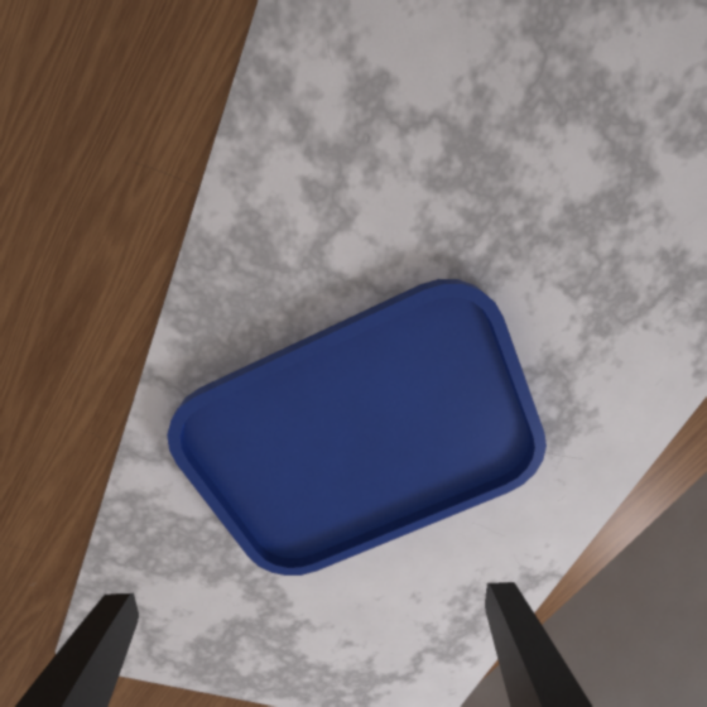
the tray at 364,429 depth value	12 inches.
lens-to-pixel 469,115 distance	10 inches.
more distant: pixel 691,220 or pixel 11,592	Pixel 11,592.
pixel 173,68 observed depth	9 inches.
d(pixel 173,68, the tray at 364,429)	9 inches.
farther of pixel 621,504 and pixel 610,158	Pixel 621,504.
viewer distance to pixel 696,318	12 inches.
